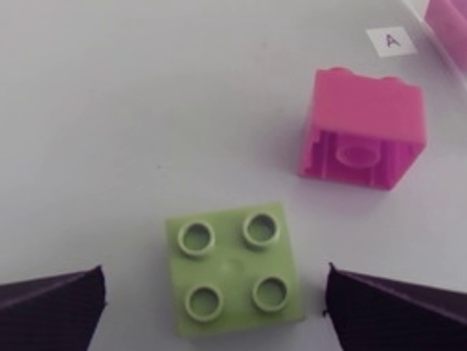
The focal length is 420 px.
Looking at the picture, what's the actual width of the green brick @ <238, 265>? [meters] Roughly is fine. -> 0.03
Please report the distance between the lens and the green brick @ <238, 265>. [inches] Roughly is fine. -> 4
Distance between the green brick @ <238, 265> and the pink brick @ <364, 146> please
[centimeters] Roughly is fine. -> 5
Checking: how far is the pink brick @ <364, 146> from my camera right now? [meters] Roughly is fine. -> 0.11
